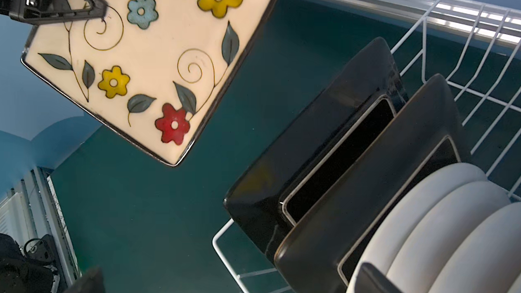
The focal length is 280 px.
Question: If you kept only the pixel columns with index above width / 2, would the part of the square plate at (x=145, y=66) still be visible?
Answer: No.

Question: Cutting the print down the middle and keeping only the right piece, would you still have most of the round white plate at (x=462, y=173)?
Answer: Yes.

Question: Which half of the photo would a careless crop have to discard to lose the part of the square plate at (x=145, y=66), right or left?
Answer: Left.

